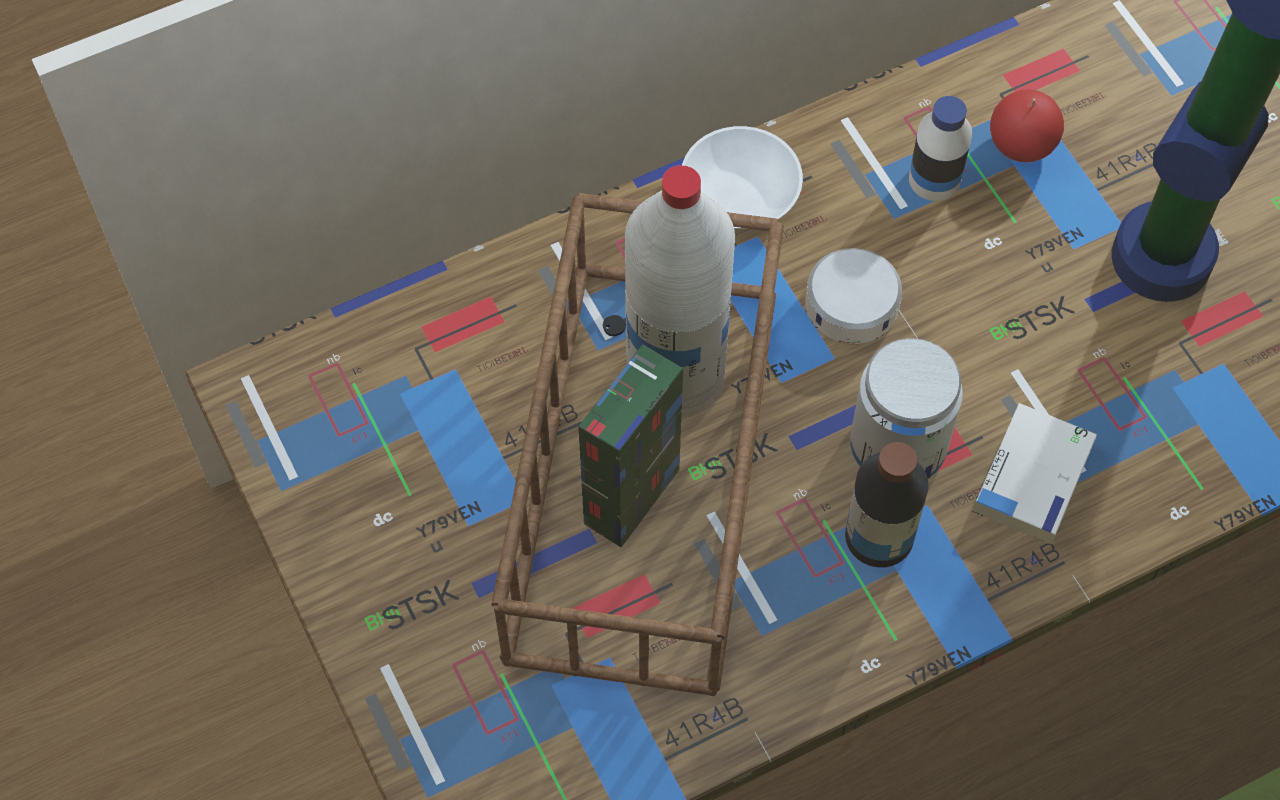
- What's the length of the vector from the bottle at (886, 506) to the bowl at (747, 171)?
- Approximately 42 cm.
- closer one? the bottle at (886, 506) / the bowl at (747, 171)
- The bottle.
- Looking at this photo, what's the depth of the box at (1034, 473)?
- Approximately 184 cm.
- Tell me how far it is between the box at (1034, 473) and the jar at (908, 402).
- Approximately 16 cm.
- Is the surface at (134, 573) nearer the camera than the jar at (908, 402), or is it the reverse?
- The jar at (908, 402).
